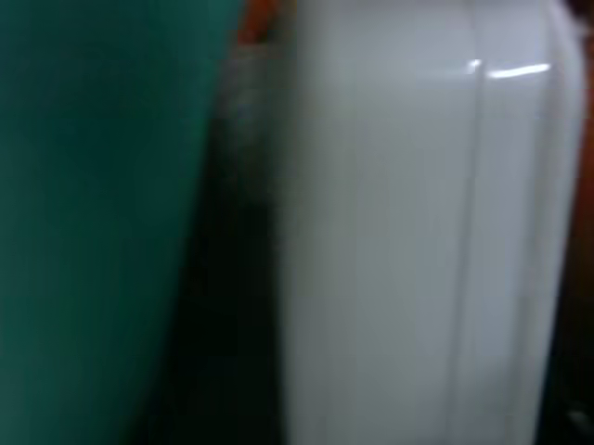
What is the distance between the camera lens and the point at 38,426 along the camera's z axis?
0.412 feet

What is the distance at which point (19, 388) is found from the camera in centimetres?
11.7

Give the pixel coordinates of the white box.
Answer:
(408, 241)
